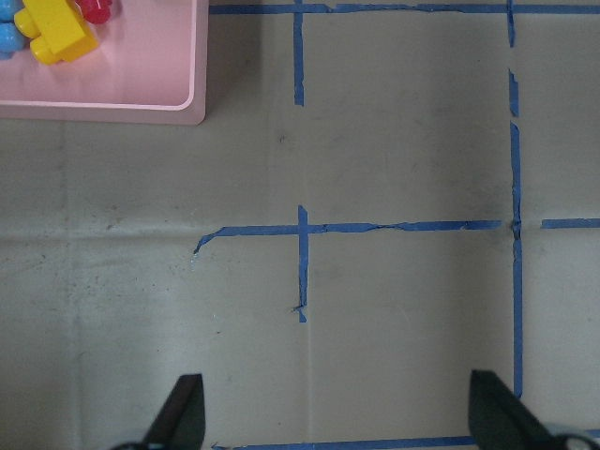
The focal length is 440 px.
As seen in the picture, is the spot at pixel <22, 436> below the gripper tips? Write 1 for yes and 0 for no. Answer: 1
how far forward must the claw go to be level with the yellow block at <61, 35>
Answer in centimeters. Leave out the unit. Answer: 29.1
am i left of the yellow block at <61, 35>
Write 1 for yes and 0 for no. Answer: 0
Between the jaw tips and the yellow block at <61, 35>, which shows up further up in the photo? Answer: the yellow block at <61, 35>
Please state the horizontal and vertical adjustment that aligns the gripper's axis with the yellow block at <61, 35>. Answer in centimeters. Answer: 25.0 left; 21.4 up
